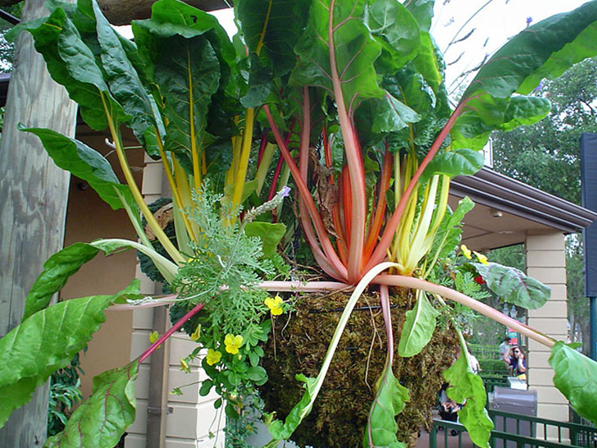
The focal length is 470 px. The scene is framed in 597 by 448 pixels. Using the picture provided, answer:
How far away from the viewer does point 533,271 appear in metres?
4.92

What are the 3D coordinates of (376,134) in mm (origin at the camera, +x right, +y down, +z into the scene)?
(135, -154, 819)

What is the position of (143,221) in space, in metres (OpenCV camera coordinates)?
(-0.35, -0.01, 1.06)

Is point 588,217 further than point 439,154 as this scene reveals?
Yes

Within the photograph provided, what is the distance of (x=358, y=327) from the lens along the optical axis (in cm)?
74

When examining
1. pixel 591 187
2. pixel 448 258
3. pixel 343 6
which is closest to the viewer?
pixel 343 6

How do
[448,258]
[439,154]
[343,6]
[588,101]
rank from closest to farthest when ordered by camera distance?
1. [343,6]
2. [439,154]
3. [448,258]
4. [588,101]

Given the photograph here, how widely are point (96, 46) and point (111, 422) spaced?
2.11 ft

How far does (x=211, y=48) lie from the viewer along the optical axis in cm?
77

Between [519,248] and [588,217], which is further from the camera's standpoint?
[519,248]

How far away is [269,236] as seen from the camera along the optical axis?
72 centimetres

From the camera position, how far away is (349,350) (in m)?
0.75

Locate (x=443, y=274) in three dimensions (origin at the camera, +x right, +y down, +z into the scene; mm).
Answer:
(291, 101, 950)

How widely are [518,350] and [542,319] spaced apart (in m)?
6.49

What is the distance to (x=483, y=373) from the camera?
37.0 feet

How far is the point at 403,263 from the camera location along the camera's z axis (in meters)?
0.83

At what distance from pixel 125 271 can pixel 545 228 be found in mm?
4183

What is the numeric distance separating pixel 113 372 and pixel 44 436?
586mm

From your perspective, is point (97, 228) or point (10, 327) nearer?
point (10, 327)

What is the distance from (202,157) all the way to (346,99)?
0.29m

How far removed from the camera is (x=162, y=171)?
2.65m

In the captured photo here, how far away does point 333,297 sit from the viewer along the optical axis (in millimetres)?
767

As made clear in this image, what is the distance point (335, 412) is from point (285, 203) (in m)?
0.42
